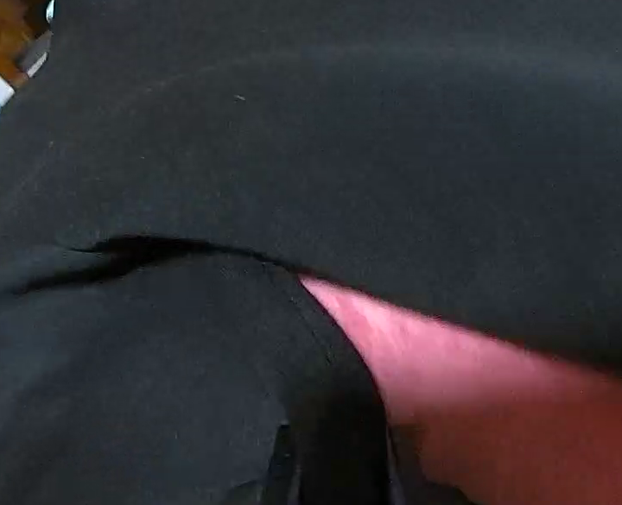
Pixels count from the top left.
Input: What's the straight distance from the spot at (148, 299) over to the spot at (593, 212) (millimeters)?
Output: 141mm
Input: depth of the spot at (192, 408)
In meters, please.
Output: 0.152m
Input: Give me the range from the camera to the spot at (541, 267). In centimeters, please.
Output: 11.8cm
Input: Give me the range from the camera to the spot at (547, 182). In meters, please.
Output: 0.121m
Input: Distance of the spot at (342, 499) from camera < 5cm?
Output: no
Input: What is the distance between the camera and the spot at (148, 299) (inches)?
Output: 7.0in
